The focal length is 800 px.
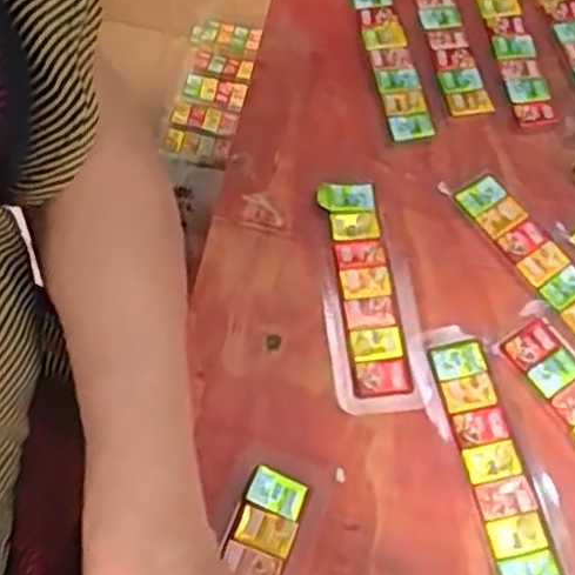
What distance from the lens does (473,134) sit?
46.8cm

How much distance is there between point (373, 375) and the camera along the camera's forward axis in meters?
0.395

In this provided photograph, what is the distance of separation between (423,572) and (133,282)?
182mm

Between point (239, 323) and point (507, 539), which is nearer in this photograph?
point (507, 539)

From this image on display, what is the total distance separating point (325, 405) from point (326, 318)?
4.5cm

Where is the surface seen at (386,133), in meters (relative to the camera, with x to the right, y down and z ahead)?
(0.058, -0.090, 0.464)

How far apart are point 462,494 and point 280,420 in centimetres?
9.3

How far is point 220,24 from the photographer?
2.987ft

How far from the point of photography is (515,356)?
40.3 centimetres

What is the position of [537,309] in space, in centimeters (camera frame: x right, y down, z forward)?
(13.0, 1.1, 41.4)

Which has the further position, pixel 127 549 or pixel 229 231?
pixel 229 231

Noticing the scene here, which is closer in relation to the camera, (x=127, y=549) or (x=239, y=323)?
(x=127, y=549)

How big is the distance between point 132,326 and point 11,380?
0.050 m

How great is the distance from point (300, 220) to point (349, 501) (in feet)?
0.497

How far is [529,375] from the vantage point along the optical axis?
398mm

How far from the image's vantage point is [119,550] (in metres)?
0.300

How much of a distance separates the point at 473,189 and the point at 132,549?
0.260m

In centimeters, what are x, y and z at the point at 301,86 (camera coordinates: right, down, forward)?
(0.9, -12.2, 48.4)

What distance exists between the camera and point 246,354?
410 mm

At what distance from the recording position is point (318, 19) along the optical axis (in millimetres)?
509

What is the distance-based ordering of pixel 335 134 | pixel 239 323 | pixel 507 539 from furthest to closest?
pixel 335 134 > pixel 239 323 > pixel 507 539

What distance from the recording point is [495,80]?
47.7 cm

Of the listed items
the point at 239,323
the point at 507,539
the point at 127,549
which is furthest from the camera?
the point at 239,323
